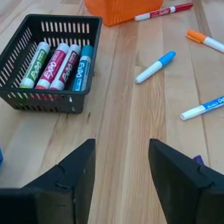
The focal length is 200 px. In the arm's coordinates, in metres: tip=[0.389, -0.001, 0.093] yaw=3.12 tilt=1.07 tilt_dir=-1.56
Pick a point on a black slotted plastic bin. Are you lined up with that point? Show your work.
Black slotted plastic bin: pixel (45, 62)
Where the gripper would land if lowered straight down: (121, 206)
Gap right in the picture: about -0.105 m
Gap up in the picture: about 0.199 m
Picture right, in the arm's axes = (cos(yaw), sin(yaw)) = (cos(3.12), sin(3.12)) = (-1.000, 0.022)
Picture up, in the arm's axes = (-sin(yaw), cos(yaw)) = (-0.022, -1.000)
Move = gap right * picture right + gap up * picture up = -0.105 * (-1.000, 0.022) + 0.199 * (-0.022, -1.000) = (0.101, -0.201) m
Goal = tip + move = (0.389, -0.001) + (0.101, -0.201) = (0.490, -0.202) m
Length of the move = sqrt(0.101^2 + (-0.201)^2) = 0.225 m
Lined up (within 0.02 m)? 0.225 >= 0.02, so no
